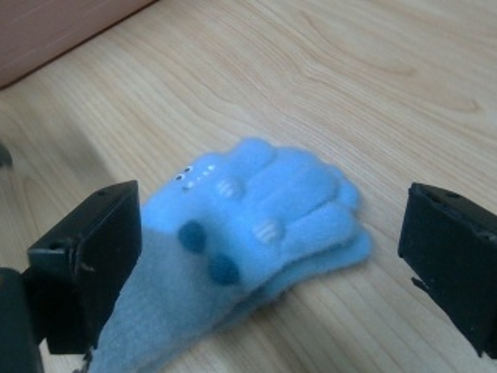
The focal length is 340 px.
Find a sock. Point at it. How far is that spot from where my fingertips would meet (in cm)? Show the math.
Where the fingertips would meet: at (263, 205), depth ≈ 11.2 cm
Sock: at (250, 213), depth ≈ 16.3 cm
Ahead = object depth - fingertip depth = 16.3 - 11.2 = 5.1 cm
Right of the fingertips ≈ -0.2 cm
Down from the fingertips ≈ 0.7 cm
Distance = √(ahead² + right² + down²) = √(5.1² + (-0.2)² + 0.7²) = 5.2 cm
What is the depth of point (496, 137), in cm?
17.9
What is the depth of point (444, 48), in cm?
21.6
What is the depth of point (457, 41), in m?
0.218
